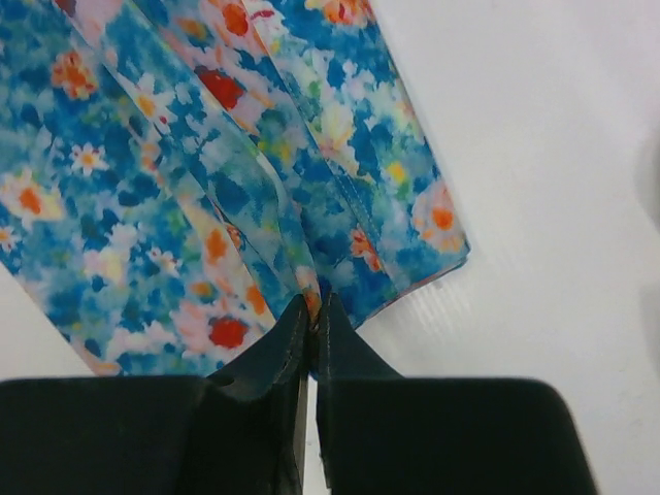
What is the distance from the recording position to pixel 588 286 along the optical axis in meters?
0.225

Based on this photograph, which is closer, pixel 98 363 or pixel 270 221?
pixel 270 221

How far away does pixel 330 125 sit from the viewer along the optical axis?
205 millimetres

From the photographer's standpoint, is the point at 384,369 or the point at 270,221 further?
the point at 270,221

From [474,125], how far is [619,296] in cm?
12.5

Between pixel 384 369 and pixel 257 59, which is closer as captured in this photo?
pixel 384 369

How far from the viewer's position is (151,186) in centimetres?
21.2

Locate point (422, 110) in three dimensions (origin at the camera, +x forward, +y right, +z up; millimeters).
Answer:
(217, 48, 75)

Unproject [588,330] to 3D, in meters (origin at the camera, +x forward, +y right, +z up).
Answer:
(0.228, 0.145, -0.045)

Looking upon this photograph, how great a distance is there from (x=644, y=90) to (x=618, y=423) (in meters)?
0.186

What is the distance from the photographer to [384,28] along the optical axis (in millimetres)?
213

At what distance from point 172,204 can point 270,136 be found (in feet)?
0.206

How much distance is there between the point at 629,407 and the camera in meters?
0.232

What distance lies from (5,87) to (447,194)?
0.767ft

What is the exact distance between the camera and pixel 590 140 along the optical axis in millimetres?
216

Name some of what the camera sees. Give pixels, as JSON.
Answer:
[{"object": "blue skirt", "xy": [186, 155]}]

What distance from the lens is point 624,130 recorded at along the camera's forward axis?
21.5cm

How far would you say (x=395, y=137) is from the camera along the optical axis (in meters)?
0.212
